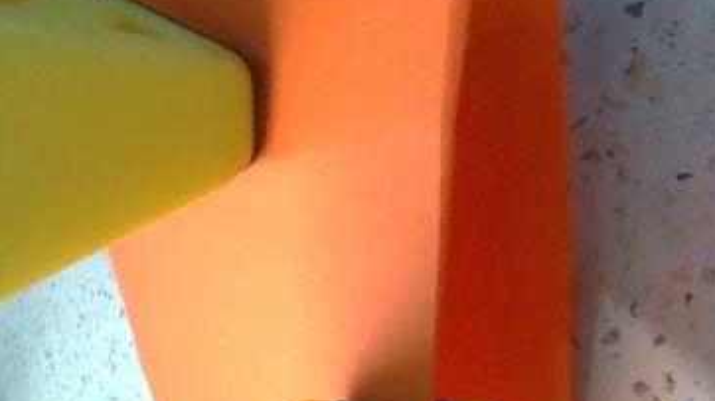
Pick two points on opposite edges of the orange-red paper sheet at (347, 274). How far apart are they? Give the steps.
True size ≈ 7.6 cm
Edges: (123, 290), (569, 260)
Apparent size = √((569 − 123)² + (290 − 260)²) = 447 px
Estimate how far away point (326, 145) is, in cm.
8.7
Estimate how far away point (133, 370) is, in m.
0.267
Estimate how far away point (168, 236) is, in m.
0.120
